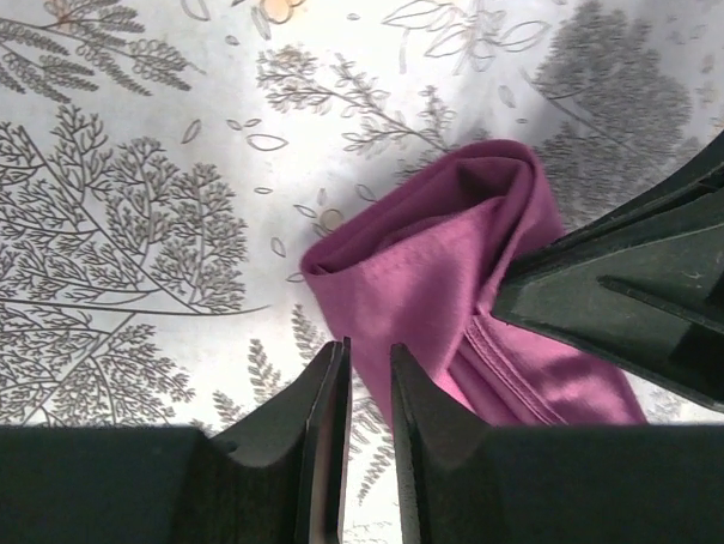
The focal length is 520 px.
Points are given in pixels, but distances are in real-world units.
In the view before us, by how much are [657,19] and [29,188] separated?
0.735 feet

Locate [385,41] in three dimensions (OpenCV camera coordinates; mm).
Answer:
(7, -70, 156)

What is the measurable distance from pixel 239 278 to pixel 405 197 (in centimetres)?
5.9

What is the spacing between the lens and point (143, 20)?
0.129 meters

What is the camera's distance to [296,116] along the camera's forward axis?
0.152 meters

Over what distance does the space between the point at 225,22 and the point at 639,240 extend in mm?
130

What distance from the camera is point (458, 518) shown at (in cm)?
4.5

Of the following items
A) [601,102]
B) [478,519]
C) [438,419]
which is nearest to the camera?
[478,519]

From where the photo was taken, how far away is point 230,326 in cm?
16.3

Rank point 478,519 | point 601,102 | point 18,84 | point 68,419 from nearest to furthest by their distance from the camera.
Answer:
point 478,519, point 18,84, point 68,419, point 601,102

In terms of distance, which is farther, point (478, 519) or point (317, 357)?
point (317, 357)

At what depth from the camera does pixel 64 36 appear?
12.4cm

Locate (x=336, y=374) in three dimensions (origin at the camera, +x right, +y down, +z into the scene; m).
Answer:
(-0.006, 0.023, 0.115)

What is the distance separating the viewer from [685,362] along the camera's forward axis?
0.524ft

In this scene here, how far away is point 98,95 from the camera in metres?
0.130

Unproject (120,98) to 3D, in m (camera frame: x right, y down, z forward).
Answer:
(-0.061, -0.044, 0.132)

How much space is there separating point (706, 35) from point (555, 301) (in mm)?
148

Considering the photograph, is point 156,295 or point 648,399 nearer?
point 156,295

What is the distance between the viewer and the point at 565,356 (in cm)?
19.7

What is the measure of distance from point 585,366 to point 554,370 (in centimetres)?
1.6

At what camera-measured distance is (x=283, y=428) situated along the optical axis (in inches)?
3.24

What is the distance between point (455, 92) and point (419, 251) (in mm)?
58
